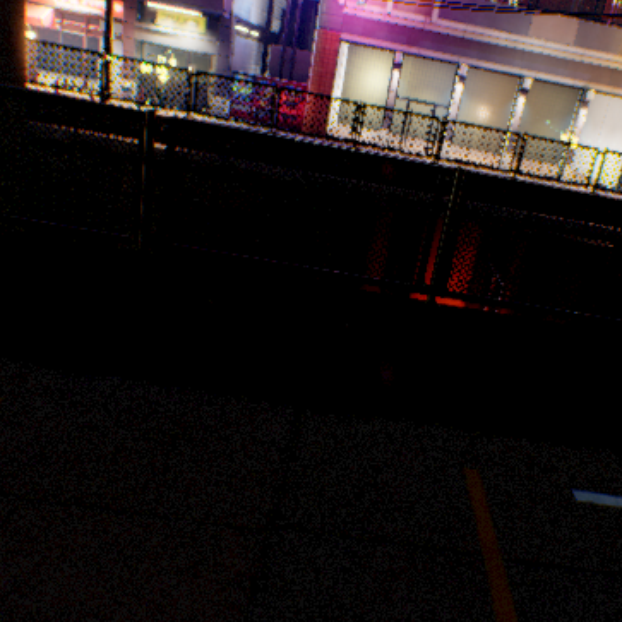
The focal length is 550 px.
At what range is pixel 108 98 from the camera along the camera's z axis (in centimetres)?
1535

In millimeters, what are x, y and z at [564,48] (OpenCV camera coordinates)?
(11035, -11385, 21349)

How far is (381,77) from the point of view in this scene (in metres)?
29.8

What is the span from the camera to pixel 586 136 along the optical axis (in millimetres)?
27896

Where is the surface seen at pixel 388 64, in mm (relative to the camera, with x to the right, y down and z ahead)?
(4529, -14096, 29484)

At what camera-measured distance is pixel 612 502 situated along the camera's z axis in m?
4.19

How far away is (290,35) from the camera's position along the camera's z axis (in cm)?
3182

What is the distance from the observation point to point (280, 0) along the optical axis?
3188 cm

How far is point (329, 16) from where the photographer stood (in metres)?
22.4

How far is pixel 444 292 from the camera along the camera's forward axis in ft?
16.1

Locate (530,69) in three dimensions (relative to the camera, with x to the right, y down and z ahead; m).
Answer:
(9.75, -10.70, 22.06)

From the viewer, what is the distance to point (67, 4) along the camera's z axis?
2379 centimetres
